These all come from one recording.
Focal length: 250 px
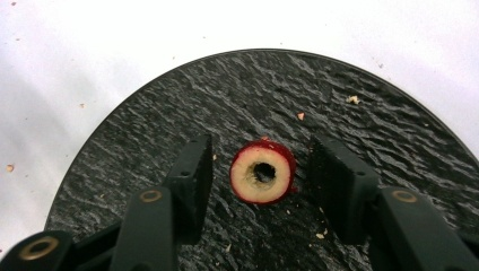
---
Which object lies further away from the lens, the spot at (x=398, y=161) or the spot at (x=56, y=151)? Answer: The spot at (x=56, y=151).
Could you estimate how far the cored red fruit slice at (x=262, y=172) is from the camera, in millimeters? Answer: 112 mm.
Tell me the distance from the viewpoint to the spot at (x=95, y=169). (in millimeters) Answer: 129 mm.
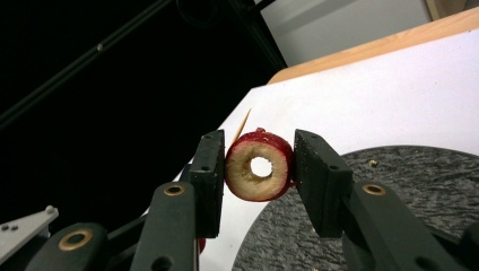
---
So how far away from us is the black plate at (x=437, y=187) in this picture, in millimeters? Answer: 160 mm.
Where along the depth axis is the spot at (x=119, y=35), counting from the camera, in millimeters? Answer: 1158 mm.
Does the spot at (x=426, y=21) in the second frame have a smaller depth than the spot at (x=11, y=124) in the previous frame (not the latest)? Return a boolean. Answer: False
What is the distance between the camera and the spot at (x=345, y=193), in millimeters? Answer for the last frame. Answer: 71 mm.
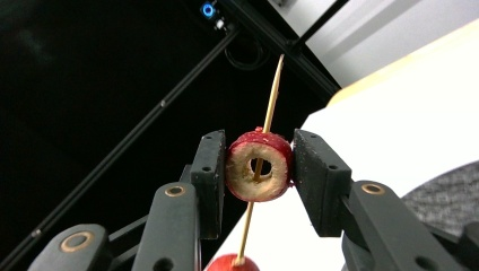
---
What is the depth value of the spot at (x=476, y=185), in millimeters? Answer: 147 mm.
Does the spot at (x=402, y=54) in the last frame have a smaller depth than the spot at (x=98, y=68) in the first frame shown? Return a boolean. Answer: False
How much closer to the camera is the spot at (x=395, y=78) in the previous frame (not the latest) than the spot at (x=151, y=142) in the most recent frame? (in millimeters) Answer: 926 mm.
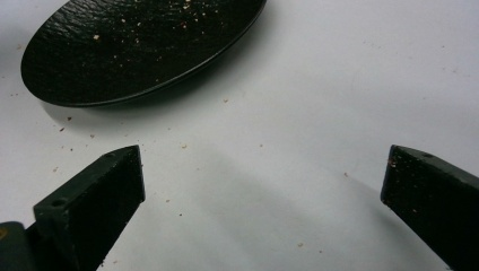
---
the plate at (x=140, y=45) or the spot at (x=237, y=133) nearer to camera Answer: The spot at (x=237, y=133).
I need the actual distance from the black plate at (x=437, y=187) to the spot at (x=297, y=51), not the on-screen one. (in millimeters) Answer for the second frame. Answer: 1654 mm.
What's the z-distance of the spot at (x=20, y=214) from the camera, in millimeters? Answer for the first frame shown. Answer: 153 mm.
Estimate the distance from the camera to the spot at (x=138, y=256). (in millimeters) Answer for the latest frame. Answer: 112 mm.
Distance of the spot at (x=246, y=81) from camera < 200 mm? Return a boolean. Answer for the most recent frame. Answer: True
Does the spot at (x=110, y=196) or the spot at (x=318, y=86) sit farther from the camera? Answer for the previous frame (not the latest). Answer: The spot at (x=318, y=86).
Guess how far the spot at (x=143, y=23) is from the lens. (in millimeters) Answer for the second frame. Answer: 1226 mm.
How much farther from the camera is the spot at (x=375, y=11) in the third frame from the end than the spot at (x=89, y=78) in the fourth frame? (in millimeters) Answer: 1073 mm.
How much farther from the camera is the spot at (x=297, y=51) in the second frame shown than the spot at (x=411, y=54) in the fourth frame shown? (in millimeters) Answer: 1529 mm.
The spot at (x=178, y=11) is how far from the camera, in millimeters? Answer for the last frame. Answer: 216 mm.
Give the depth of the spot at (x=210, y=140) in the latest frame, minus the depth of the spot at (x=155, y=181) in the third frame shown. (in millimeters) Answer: -1064 mm.
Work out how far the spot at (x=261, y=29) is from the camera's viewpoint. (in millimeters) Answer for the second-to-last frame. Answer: 1343 mm.
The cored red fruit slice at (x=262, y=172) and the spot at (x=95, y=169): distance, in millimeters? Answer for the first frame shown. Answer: 88 mm.
